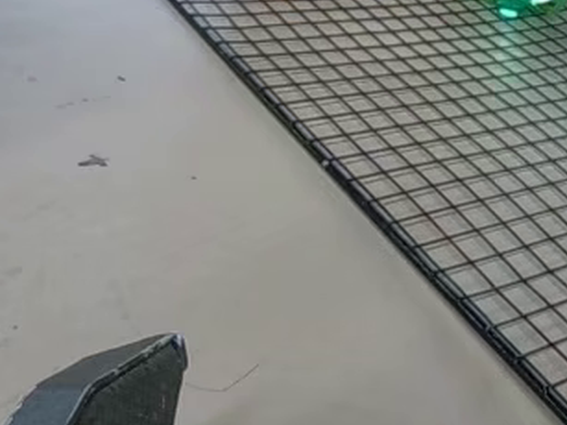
The point at (471,32) has a depth from the camera of 13.8 inches.
Looking through the camera, the point at (396,69) is about 11.8 inches away.
Along the camera's viewing axis, the point at (554,200) is 9.5 inches out.
The distance from the camera to the point at (257,392) is 6.2 inches.
The point at (349,228) is at a depth of 8.2 inches.
